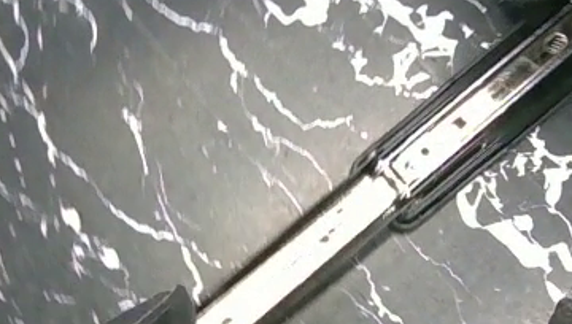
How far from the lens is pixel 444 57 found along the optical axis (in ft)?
0.98

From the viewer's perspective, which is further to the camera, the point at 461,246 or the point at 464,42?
the point at 464,42

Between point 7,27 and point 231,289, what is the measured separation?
143mm

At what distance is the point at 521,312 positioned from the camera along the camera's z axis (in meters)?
0.27

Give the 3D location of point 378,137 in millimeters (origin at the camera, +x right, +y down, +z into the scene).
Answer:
(40, -10, 291)

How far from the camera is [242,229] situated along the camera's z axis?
0.28m

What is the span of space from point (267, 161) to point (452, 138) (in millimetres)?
78

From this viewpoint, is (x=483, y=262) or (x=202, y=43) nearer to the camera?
(x=483, y=262)

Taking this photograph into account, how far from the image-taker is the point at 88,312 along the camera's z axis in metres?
0.27

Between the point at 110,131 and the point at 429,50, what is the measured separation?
0.14 m

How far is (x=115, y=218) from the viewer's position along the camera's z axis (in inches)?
11.15

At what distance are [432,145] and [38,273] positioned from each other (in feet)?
0.54

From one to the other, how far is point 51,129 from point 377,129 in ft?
0.43

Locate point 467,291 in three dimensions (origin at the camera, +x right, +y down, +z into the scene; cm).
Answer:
(7.5, 5.3, 27.4)

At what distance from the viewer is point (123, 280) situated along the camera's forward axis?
0.28 m

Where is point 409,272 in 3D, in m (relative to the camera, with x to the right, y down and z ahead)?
(0.051, 0.045, 0.276)

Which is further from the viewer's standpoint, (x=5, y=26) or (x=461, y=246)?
(x=5, y=26)

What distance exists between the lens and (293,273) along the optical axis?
275 millimetres

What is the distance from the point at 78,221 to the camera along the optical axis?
283 mm

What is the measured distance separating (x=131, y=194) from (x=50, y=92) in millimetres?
54

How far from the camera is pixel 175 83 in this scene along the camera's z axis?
29.7 cm
